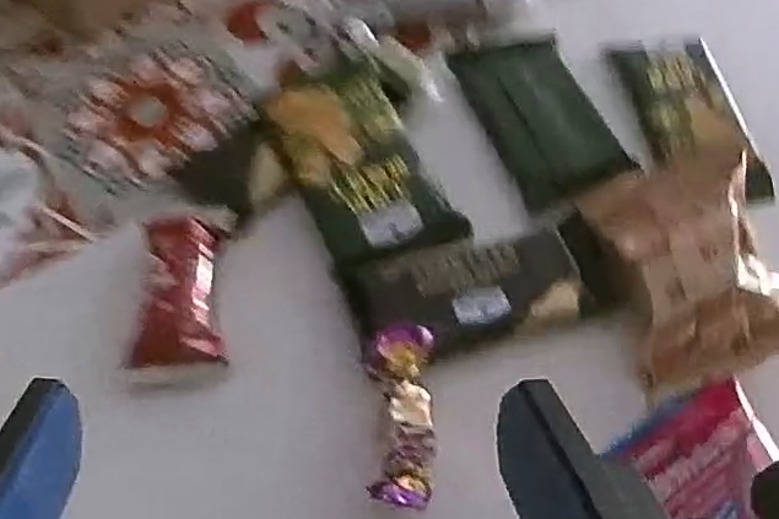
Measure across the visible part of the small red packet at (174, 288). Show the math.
Physical span: about 5.5 cm
Edges: (172, 219), (177, 381)
Span in pixels = sqrt((177 - 172)^2 + (381 - 219)^2) = 162 px
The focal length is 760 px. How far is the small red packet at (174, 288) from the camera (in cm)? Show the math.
Depth = focal length * physical span / span in pixels = 760 * 5.5 / 162 = 25.8 cm
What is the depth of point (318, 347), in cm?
24.3
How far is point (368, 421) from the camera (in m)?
0.227
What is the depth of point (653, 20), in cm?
33.1
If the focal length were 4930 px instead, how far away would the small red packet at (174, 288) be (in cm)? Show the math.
Depth = focal length * physical span / span in pixels = 4930 * 5.5 / 162 = 167.4 cm
